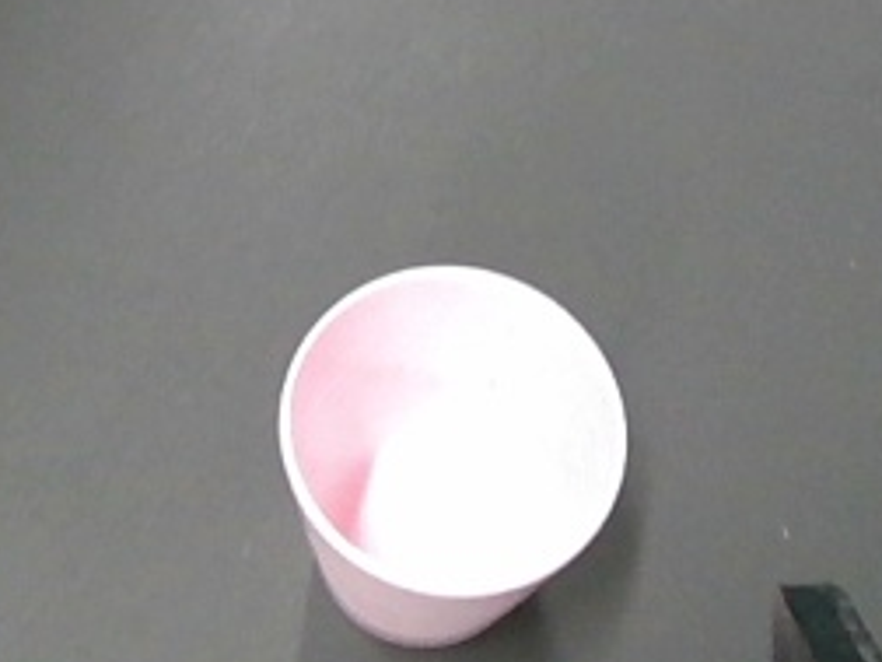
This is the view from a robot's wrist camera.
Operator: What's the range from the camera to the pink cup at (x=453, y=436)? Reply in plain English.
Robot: The camera is 36.9 centimetres from the pink cup at (x=453, y=436).
